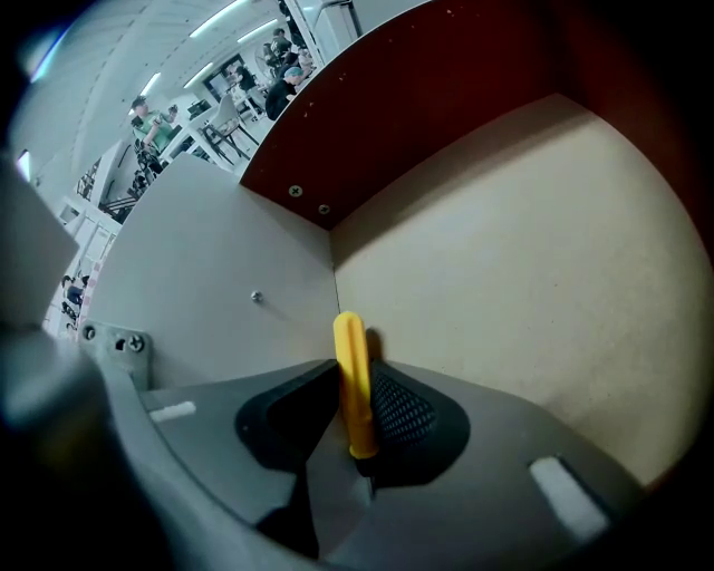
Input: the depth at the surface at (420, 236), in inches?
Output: 4.4
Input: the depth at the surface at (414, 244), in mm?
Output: 112
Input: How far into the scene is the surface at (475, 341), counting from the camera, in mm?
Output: 77
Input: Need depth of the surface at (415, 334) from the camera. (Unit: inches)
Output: 3.9
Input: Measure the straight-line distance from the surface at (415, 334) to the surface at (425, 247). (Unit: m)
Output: 0.057
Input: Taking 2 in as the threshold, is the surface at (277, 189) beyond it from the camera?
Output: Yep
